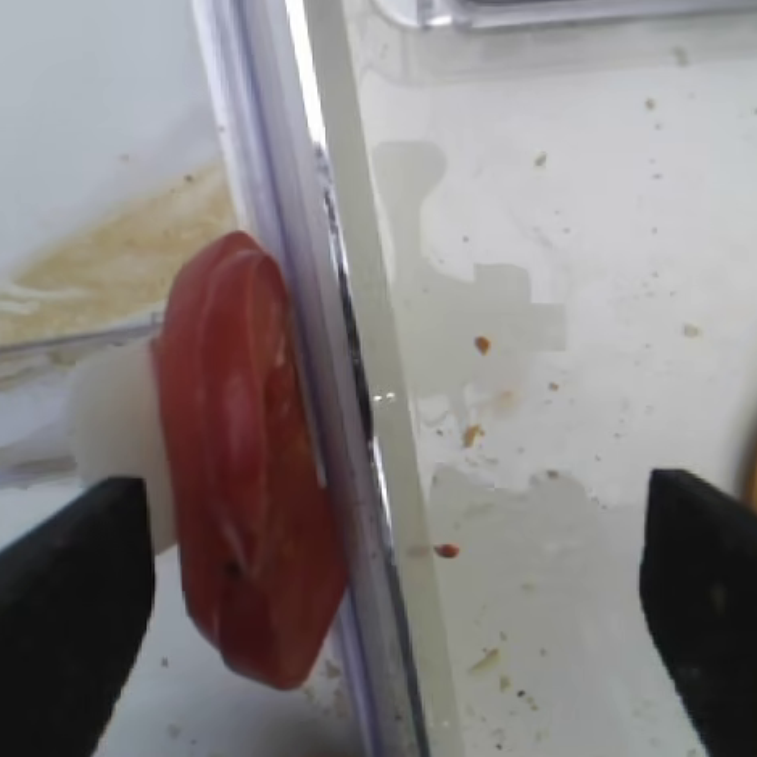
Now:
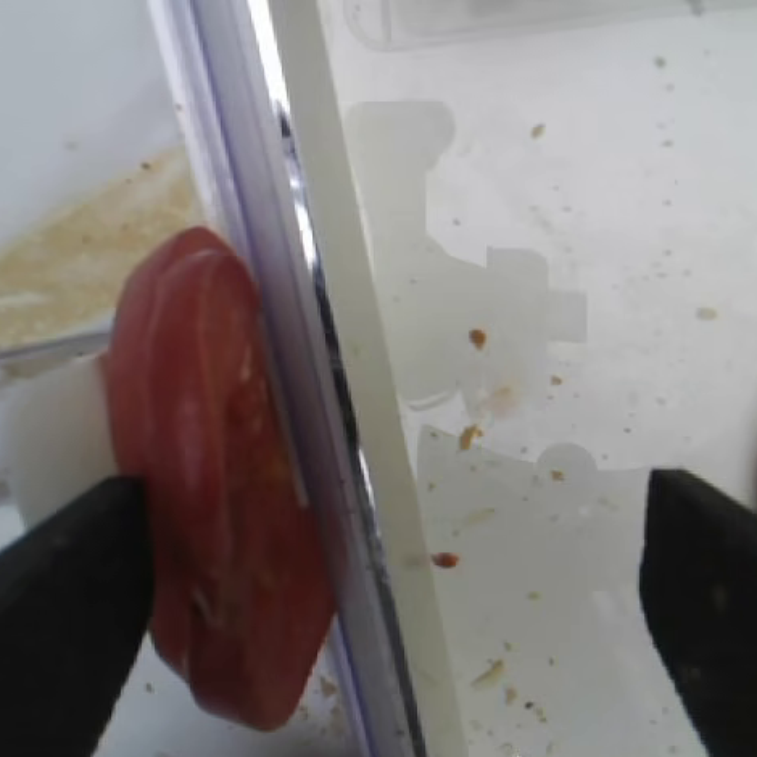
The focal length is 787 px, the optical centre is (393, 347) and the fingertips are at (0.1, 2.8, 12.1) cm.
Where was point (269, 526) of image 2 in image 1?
[295, 499]
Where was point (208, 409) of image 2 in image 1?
[252, 384]
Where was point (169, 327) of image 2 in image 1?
[221, 312]
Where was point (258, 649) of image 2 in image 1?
[282, 611]
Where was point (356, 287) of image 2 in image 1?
[373, 292]
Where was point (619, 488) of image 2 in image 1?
[609, 490]
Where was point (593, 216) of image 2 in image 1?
[590, 238]
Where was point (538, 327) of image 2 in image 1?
[539, 337]
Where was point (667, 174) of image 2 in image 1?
[655, 203]
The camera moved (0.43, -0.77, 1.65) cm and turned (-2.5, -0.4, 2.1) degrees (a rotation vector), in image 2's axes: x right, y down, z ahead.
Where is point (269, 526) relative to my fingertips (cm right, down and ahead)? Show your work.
Same point in image 1: (295, 499)
Lens distortion: small
Without the rotation = (295, 499) rotated by (2.5, 0.4, -2.1) degrees = (306, 467)
Parallax in y = 467 − 526 = -59 px
Pixels from centre = 467 − 347 = 120 px
Depth = (focal length × move down − pixels from centre × move ahead) / parallax = (787 × (-0.77) − 120 × 1.65) / (-59) = (-605.99 − 198) / (-59) = -803.99 / (-59) = 13.6 cm
Right of the camera = (x − centre x) × depth / focal length = (269 − 393) × 13.6 / 787 = -2.1 cm
Down from the camera = (y − centre y) × depth / focal length = (526 − 347) × 13.6 / 787 = 3.1 cm
From the fingertips = (right, down, depth) − fingertips = (-2.1, 3.1, 13.6) − (0.1, 2.8, 12.1) = (-2.2, 0.3, 1.5) cm
Between the fingers? maybe
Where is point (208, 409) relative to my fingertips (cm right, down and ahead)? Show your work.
Same point in image 1: (252, 384)
Lens distortion: small
Without the rotation = (252, 384) rotated by (2.5, 0.4, -2.1) degrees = (259, 355)
Parallax in y = 355 − 409 = -54 px
Pixels from centre = 355 − 347 = 8 px
Depth = (focal length × move down − pixels from centre × move ahead) / parallax = (787 × (-0.77) − 8 × 1.65) / (-54) = (-605.99 − 13.2) / (-54) = -619.19 / (-54) = 11.5 cm
Right of the camera = (x − centre x) × depth / focal length = (208 − 393) × 11.5 / 787 = -2.7 cm
Down from the camera = (y − centre y) × depth / focal length = (409 − 347) × 11.5 / 787 = 0.9 cm
From the fingertips = (right, down, depth) − fingertips = (-2.7, 0.9, 11.5) − (0.1, 2.8, 12.1) = (-2.8, -1.9, -0.6) cm
Between the fingers? no
